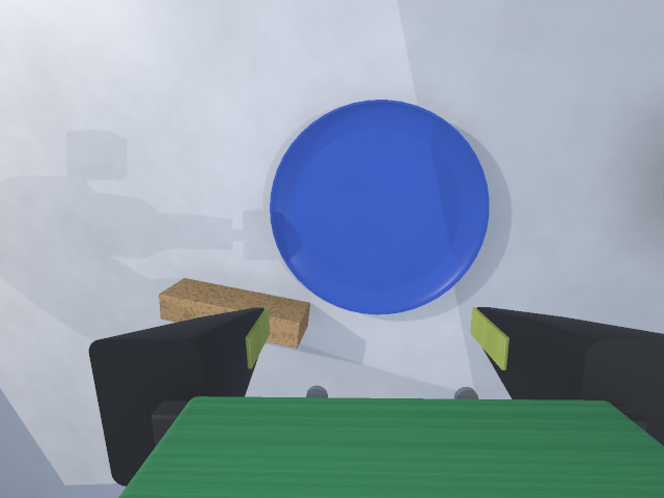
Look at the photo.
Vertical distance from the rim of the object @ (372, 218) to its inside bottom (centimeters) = 1.0
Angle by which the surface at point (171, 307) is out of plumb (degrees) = 90
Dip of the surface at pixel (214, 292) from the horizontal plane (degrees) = 90
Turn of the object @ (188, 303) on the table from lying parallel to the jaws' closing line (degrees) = 8
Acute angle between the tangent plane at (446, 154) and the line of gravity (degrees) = 69
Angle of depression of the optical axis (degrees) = 70
